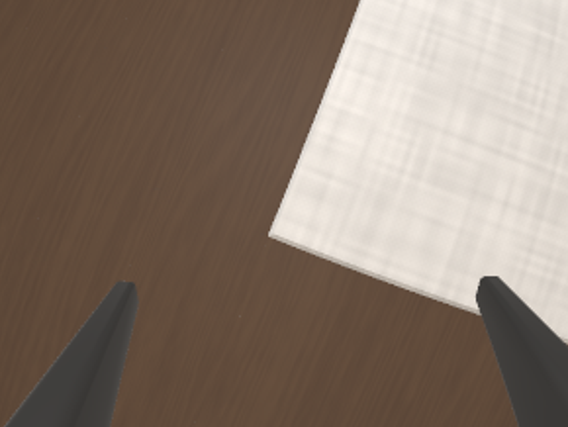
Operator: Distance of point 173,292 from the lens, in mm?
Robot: about 982 millimeters
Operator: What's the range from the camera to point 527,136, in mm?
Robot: about 227 millimeters
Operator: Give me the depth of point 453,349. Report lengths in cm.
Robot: about 93.5 centimeters
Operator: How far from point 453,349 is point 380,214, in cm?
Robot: about 80.0 centimeters
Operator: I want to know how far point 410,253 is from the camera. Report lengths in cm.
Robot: about 22.7 centimeters
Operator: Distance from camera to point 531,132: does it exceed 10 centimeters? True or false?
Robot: true
